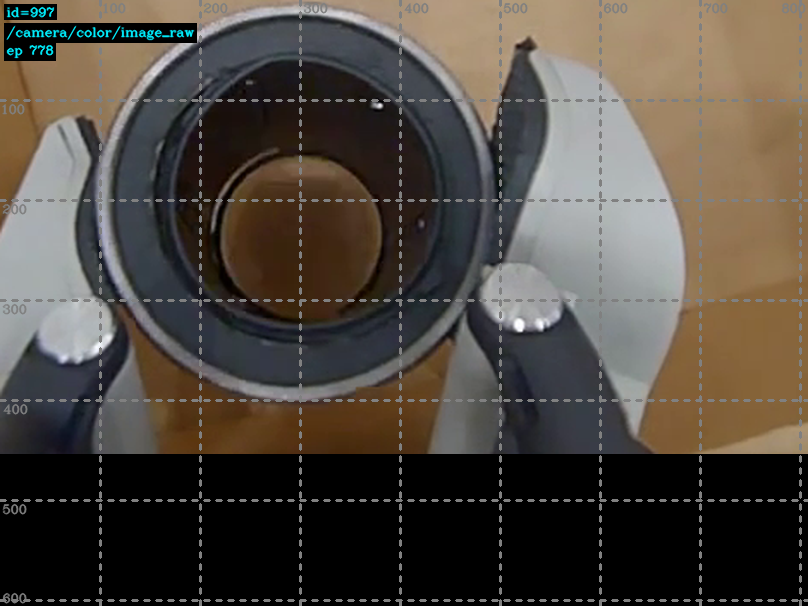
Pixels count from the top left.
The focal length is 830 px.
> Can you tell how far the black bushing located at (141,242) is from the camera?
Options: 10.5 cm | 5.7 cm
10.5 cm
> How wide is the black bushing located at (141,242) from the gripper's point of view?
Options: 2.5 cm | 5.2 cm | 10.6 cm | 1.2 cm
5.2 cm
